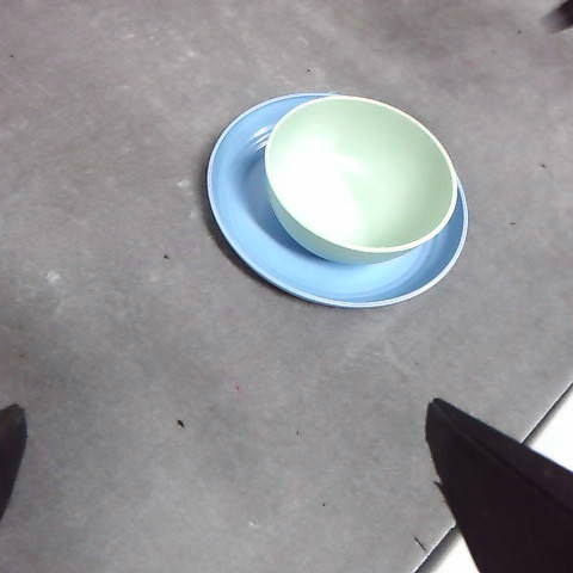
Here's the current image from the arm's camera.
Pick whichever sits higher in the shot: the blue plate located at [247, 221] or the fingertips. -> The blue plate located at [247, 221].
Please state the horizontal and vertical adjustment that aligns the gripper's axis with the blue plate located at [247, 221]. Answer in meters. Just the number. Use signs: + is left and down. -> -0.014, 0.027
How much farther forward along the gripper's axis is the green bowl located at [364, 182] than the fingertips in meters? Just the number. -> 0.333
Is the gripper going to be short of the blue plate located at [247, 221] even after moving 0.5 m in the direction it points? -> No.
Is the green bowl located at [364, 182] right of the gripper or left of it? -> right
